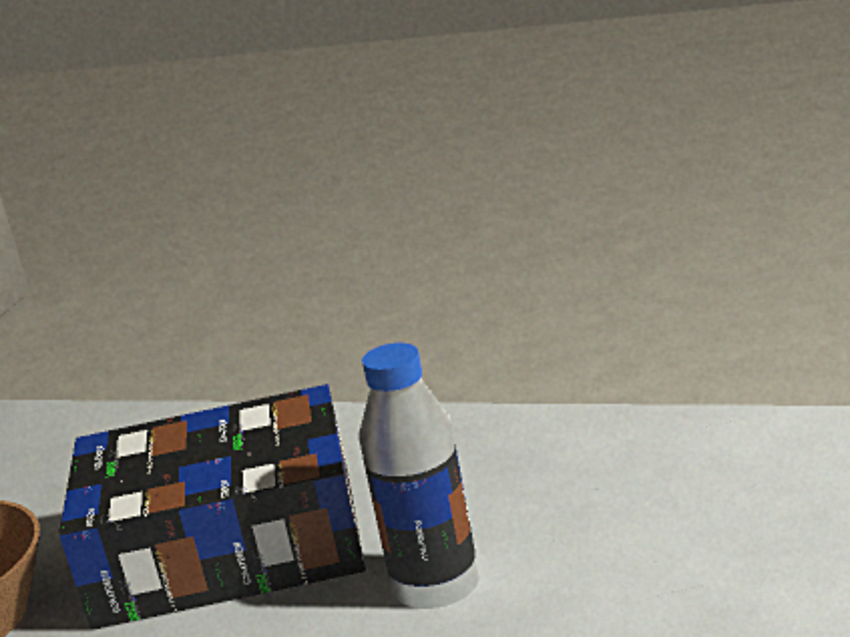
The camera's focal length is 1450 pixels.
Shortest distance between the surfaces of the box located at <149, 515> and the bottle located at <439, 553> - 19mm
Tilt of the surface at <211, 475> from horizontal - 0°
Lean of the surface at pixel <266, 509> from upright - 0°
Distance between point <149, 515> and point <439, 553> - 164mm
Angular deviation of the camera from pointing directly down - 66°
